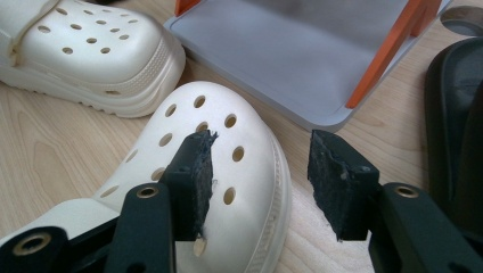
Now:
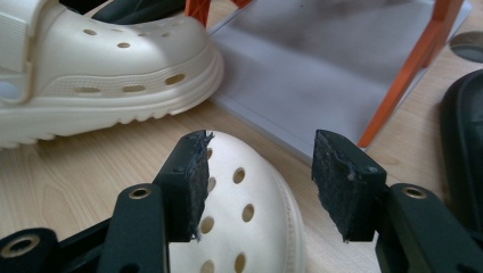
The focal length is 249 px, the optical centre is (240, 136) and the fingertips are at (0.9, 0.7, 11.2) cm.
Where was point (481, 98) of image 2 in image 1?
[462, 65]
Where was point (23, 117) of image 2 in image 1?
[12, 74]
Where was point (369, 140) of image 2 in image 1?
[356, 103]
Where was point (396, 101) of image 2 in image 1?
[382, 70]
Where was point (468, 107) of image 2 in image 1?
[451, 73]
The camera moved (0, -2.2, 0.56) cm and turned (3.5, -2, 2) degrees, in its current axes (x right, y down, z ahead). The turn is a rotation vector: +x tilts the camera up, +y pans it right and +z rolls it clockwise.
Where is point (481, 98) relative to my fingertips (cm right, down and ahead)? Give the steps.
In image 1: (462, 65)
Lens distortion: small
Without the rotation = (462, 65) rotated by (-3.5, 2, -2) degrees = (472, 71)
Shift in y = 71 - 98 = -27 px
Pixels from centre = 71 - 136 = -65 px
Depth = (focal length × move down - pixels from centre × move ahead) / shift = (249 × (-2.2) - (-65) × 0.56) / (-27) = (-547.8 - (-36.4)) / (-27) = -511.4 / (-27) = 18.9 cm
Right of the camera = (x - centre x) × depth / focal length = (481 - 240) × 18.9 / 249 = 18.3 cm
Down from the camera = (y - centre y) × depth / focal length = (98 - 136) × 18.9 / 249 = -2.9 cm
From the fingertips = (right, down, depth) - fingertips = (18.3, -2.9, 18.9) - (0.9, 0.7, 11.2) = (17.4, -3.6, 7.7) cm
Between the fingers? no
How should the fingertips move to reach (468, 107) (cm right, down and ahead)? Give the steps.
In image 1: (451, 73)
Lens distortion: small
Without the rotation = (451, 73) rotated by (-3.5, 2, -2) degrees = (461, 80)
Shift in y = 80 - 107 = -27 px
Pixels from centre = 80 - 136 = -56 px
Depth = (focal length × move down - pixels from centre × move ahead) / shift = (249 × (-2.2) - (-56) × 0.56) / (-27) = (-547.8 - (-31.36)) / (-27) = -516.44 / (-27) = 19.1 cm
Right of the camera ≈ 17.7 cm
Down from the camera ≈ -2.2 cm
From the fingertips = (right, down, depth) - fingertips = (17.7, -2.2, 19.1) - (0.9, 0.7, 11.2) = (16.8, -2.9, 7.9) cm
Between the fingers? no
